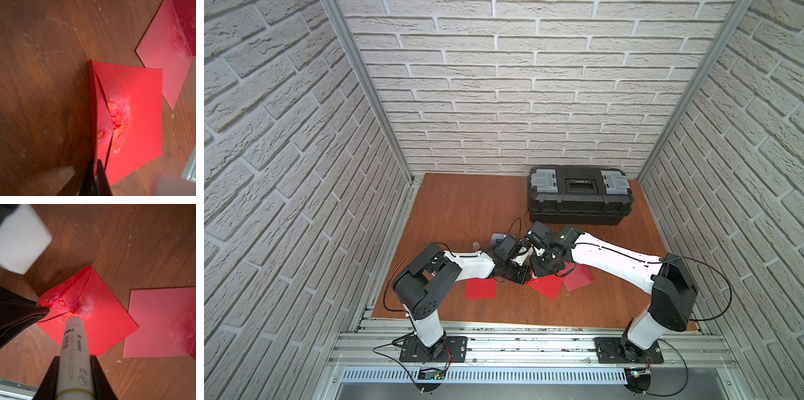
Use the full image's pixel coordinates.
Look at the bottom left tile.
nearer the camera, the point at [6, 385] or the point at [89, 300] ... The point at [89, 300].
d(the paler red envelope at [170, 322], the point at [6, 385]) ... 13.9 inches.
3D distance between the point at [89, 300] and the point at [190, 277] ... 5.6 inches.
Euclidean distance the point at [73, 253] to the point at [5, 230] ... 4.6 inches.
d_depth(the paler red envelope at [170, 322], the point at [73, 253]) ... 1.8 inches.
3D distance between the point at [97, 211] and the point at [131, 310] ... 5.6 inches.
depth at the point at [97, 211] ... 5.7 inches.
